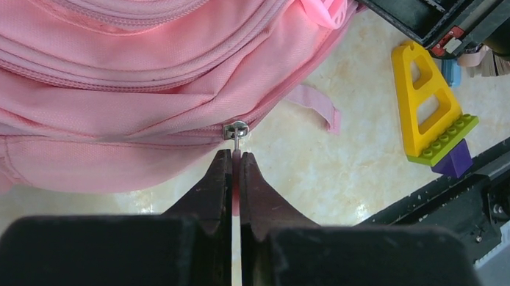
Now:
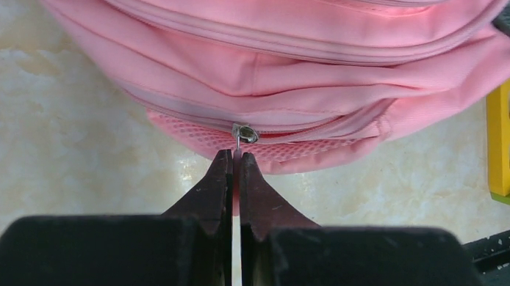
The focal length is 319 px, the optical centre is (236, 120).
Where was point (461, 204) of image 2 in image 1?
[384, 170]
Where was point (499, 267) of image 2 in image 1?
[420, 219]
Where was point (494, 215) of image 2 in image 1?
[412, 174]
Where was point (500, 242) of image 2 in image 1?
[420, 197]
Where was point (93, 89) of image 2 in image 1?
out of view
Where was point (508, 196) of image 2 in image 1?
[420, 156]
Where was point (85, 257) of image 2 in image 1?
on the gripper
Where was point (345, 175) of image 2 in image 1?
[277, 160]
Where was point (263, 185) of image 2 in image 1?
on the gripper
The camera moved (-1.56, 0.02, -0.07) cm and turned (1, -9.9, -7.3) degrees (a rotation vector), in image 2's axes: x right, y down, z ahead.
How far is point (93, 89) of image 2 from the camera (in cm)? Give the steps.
In image 1: out of view, so can't triangulate
Depth by eye ≈ 24.0 cm
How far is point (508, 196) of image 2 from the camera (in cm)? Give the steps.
In image 1: (420, 156)
Lens distortion: too large to triangulate
Depth by eye ≈ 33.2 cm
